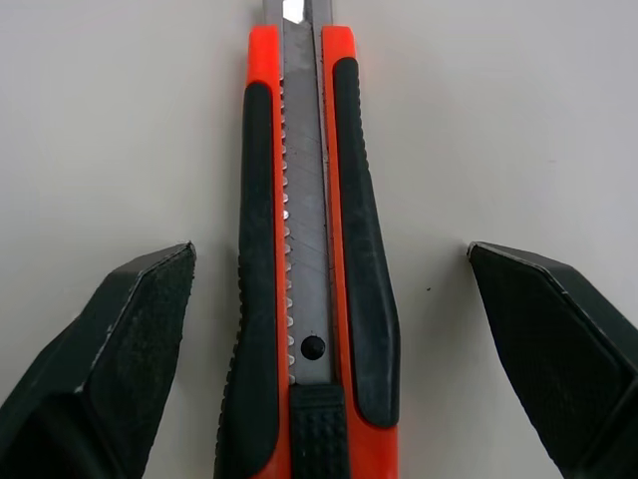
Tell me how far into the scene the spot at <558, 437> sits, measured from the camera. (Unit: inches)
Approximately 2.6in.
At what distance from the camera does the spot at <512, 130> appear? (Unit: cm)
I'd estimate 11.0cm.
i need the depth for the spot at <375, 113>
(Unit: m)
It's roughly 0.109m from the lens.
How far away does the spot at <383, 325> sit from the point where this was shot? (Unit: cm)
I'd estimate 7.8cm.
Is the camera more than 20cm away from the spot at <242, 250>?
No
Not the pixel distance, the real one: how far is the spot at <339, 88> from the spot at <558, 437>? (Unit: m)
About 0.085m.
